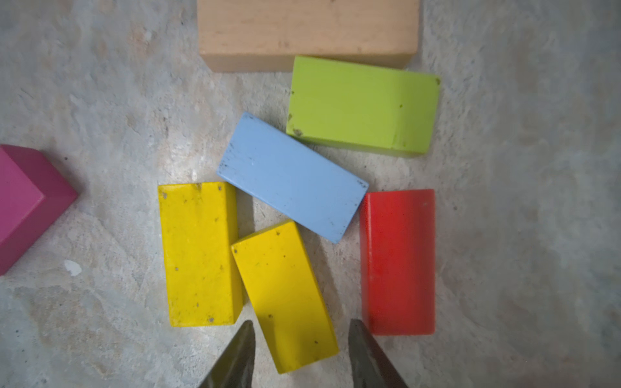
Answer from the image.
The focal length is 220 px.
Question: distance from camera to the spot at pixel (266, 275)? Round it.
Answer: around 0.10 m

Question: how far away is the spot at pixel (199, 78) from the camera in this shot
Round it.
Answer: around 0.11 m

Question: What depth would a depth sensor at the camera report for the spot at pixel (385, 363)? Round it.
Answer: around 0.07 m

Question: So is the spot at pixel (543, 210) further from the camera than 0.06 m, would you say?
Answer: yes

